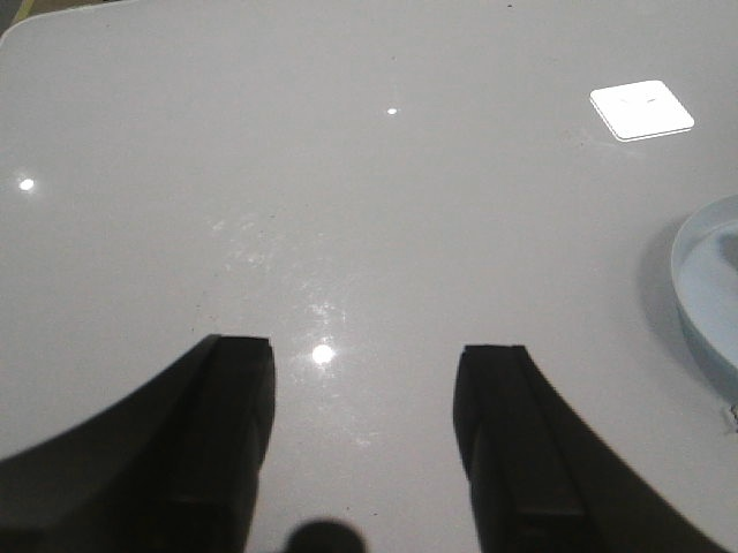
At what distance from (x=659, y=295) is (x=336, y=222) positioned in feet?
0.80

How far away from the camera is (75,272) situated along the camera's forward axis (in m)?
0.46

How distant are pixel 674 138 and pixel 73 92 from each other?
61.2cm

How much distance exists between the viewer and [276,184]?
1.650 ft

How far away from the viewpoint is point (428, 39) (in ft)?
2.09

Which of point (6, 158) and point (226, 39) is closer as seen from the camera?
point (6, 158)

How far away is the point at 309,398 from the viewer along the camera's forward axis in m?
0.37

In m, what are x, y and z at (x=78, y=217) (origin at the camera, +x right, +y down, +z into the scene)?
(-0.255, -0.030, 0.499)

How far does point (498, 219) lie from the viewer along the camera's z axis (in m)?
0.45

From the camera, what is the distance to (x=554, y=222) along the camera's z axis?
1.454 ft

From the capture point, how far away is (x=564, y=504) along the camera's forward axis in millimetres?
73

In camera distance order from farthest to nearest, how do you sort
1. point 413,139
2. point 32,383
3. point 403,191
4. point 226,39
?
point 226,39 → point 413,139 → point 403,191 → point 32,383

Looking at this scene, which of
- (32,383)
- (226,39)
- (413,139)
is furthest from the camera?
(226,39)

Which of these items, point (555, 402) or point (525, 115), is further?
point (525, 115)

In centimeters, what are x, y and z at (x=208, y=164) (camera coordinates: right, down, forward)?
(-15.2, -8.1, 53.1)

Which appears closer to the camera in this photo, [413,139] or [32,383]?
[32,383]

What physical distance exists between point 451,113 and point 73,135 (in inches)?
15.03

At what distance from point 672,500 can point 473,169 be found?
285 mm

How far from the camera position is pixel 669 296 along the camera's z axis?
390 millimetres

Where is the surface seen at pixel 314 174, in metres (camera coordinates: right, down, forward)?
(-0.050, -0.069, 0.507)

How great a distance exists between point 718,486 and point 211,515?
1.071 ft

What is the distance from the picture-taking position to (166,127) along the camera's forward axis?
1.887 ft

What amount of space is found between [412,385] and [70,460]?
30.6 cm
